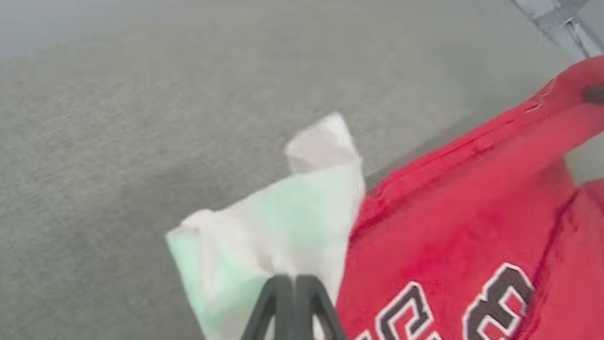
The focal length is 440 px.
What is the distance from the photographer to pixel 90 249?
0.204 meters

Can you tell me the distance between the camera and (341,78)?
0.361 meters

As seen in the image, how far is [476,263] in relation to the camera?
301 mm

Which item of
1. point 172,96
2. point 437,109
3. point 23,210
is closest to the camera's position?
point 23,210

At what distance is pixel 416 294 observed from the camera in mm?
264

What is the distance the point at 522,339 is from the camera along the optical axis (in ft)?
0.907

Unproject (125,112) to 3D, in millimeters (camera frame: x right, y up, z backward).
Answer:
(-105, 35, -264)

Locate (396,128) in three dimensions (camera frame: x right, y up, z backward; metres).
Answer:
(0.074, 0.033, -0.345)

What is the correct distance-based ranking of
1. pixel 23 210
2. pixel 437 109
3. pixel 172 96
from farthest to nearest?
1. pixel 437 109
2. pixel 172 96
3. pixel 23 210

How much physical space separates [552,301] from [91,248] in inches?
12.07

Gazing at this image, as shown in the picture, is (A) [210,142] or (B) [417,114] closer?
(A) [210,142]

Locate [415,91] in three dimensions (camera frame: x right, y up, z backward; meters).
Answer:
(0.099, 0.068, -0.386)

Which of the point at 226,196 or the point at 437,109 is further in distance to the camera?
the point at 437,109

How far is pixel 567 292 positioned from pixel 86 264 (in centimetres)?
32.8

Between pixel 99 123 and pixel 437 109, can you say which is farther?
pixel 437 109

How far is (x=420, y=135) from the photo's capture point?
351 mm

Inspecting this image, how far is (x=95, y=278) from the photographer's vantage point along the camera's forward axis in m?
0.196

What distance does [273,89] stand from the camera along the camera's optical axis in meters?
0.324

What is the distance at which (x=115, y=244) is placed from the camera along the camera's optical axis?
210mm

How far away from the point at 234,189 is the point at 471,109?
0.254 metres

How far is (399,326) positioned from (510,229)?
14.4cm

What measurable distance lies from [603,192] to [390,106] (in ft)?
0.792

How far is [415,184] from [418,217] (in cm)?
2.8
